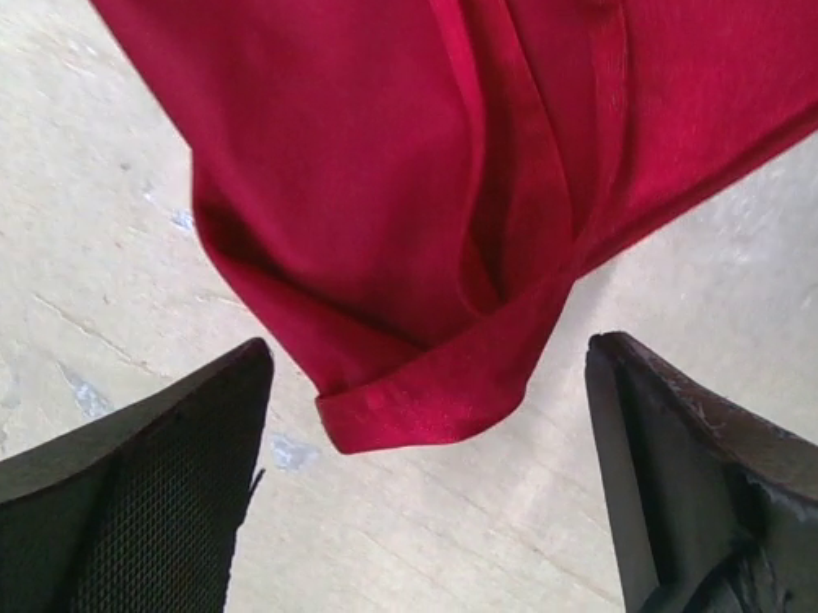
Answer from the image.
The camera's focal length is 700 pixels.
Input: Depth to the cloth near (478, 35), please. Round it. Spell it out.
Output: sixteen centimetres
